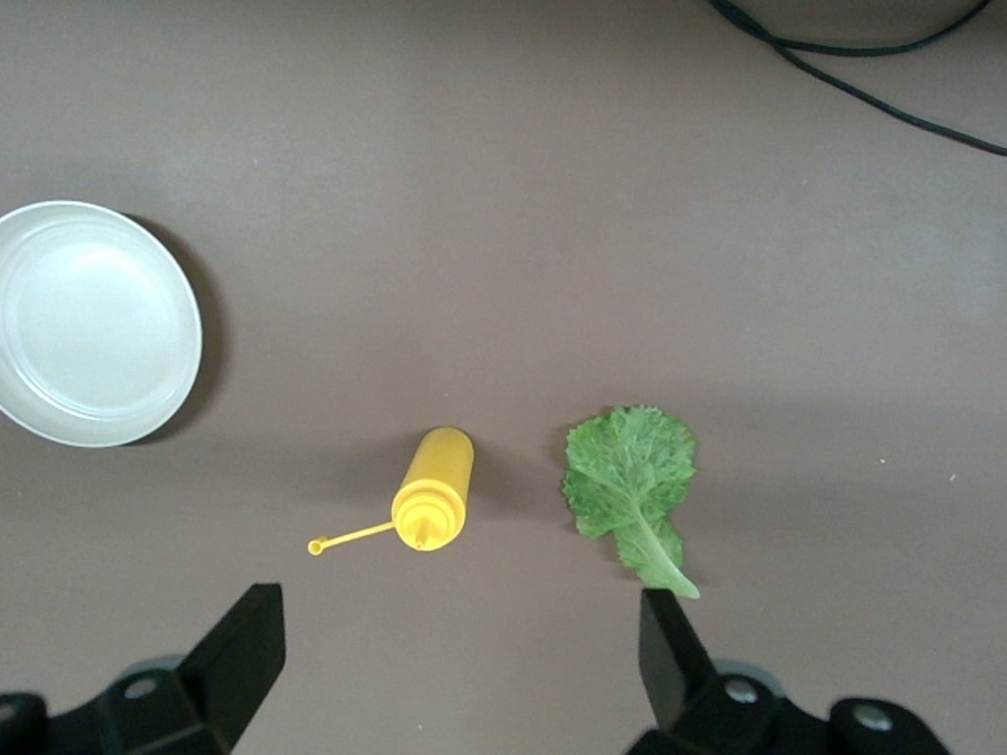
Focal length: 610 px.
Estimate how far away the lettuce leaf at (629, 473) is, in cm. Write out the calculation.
True size ≈ 13.8 cm
Edges: (628, 408), (631, 570)
Size in pixels = sqrt((631 - 628)^2 + (570 - 408)^2) = 162 px
Distance = focal length * true size / size in pixels = 610 * 13.8 / 162 = 52.0 cm
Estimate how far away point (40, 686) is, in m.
0.57
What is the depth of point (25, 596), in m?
0.56
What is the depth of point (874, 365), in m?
0.50
